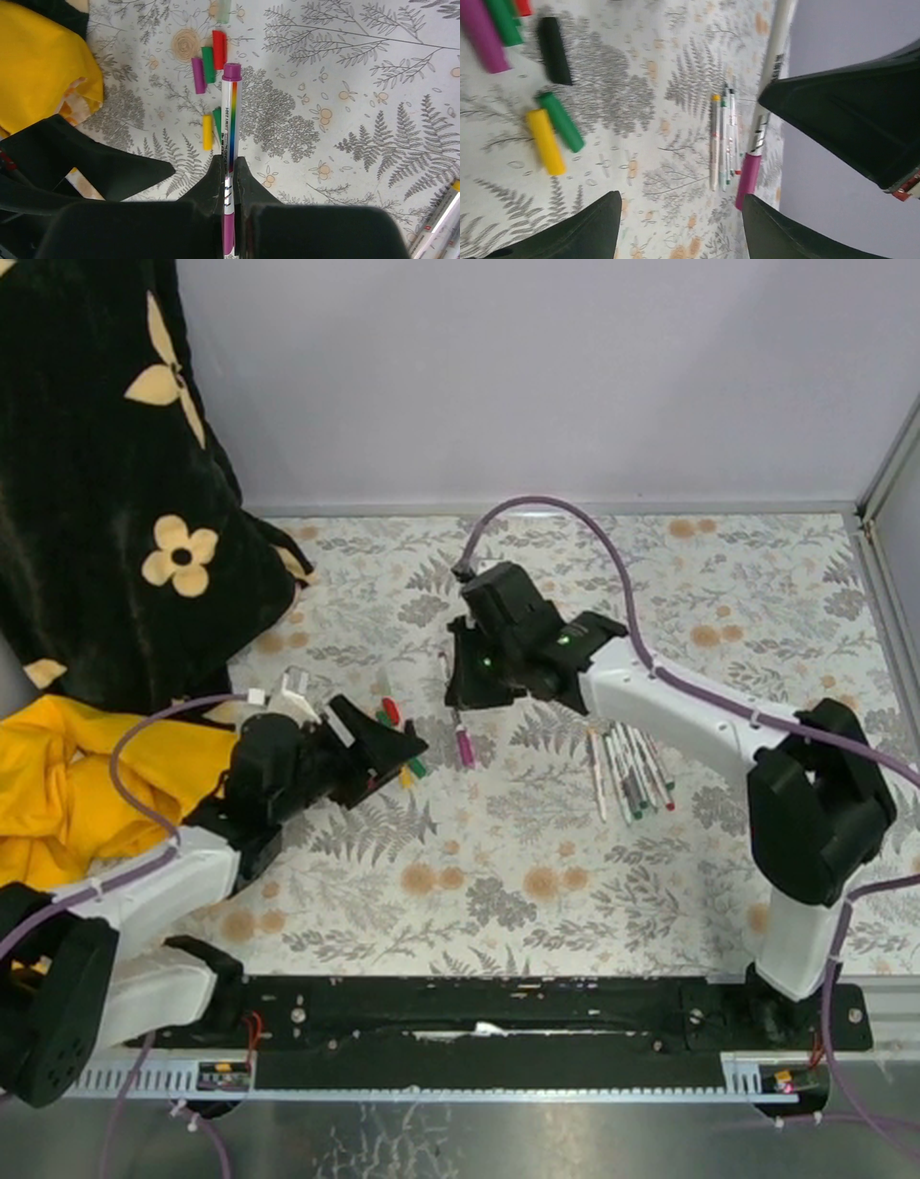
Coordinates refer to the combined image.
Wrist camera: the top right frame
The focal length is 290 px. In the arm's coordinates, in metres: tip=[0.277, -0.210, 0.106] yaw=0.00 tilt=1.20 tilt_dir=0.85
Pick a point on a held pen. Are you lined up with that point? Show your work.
Held pen: pixel (748, 178)
Where the gripper would land, going straight down: (563, 181)
Gap right in the image ≈ 0.051 m
Gap up in the image ≈ 0.005 m
Image right, in the arm's axes = (cos(yaw), sin(yaw)) = (cos(0.00), sin(0.00)) = (1.000, 0.000)
Image up, in the arm's axes = (-sin(yaw), cos(yaw)) = (0.000, 1.000)
Move = gap right * image right + gap up * image up = 0.051 * (1.000, 0.000) + 0.005 * (0.000, 1.000) = (0.051, 0.005) m
Goal = tip + move = (0.277, -0.210) + (0.051, 0.005) = (0.328, -0.205) m
Distance to move = sqrt(0.051^2 + 0.005^2) = 0.051 m
Lined up (within 0.02 m)? 0.051 >= 0.02, so no
